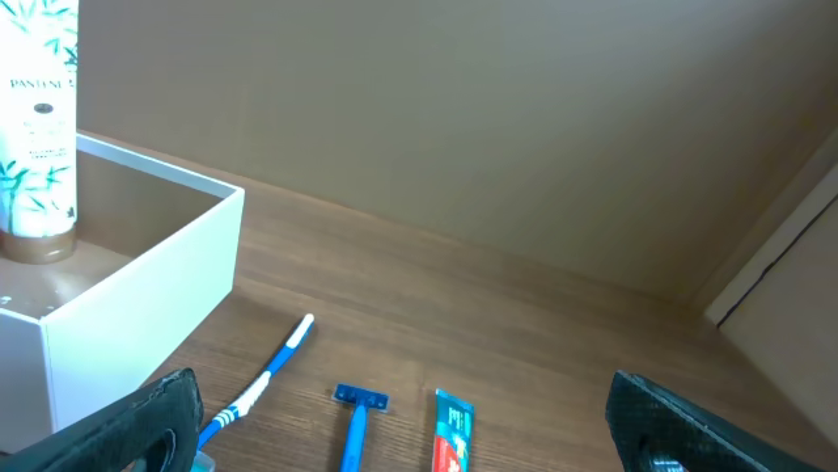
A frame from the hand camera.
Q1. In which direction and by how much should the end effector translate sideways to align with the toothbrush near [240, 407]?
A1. left by 11.4 cm

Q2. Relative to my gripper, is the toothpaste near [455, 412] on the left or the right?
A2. right

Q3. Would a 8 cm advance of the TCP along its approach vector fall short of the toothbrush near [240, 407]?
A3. yep

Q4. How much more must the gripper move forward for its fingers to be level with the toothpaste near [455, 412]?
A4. 16.8 cm

